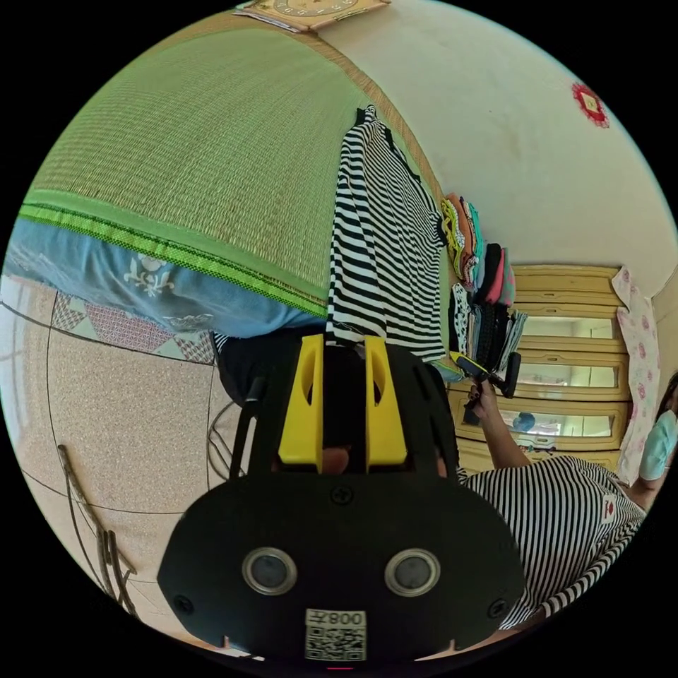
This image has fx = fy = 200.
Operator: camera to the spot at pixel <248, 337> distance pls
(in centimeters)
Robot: 27.9 cm.
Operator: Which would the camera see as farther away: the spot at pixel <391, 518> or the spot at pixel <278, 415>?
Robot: The spot at pixel <278, 415>.
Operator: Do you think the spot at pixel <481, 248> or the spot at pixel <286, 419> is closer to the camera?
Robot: The spot at pixel <286, 419>.
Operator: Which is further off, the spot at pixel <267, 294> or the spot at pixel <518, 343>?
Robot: The spot at pixel <518, 343>.
